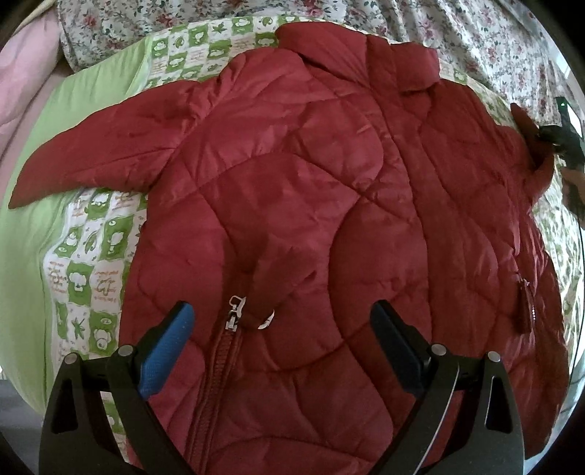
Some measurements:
[request] How much distance separates the camera from the point at 339,338 (cm)? Format: JSON
[reply] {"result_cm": 13}
[request] How much distance separates the camera from the point at 214,90 (cm)? Format: JSON
[reply] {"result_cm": 17}
[request] How much distance separates the camera from the point at 341,372 (cm)? Format: JSON
[reply] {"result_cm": 12}
[request] How much distance separates the camera from the point at 373,369 (cm)? Format: JSON
[reply] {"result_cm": 12}
[request] How much distance separates the camera from the point at 142,143 (cm)? Format: JSON
[reply] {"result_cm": 17}
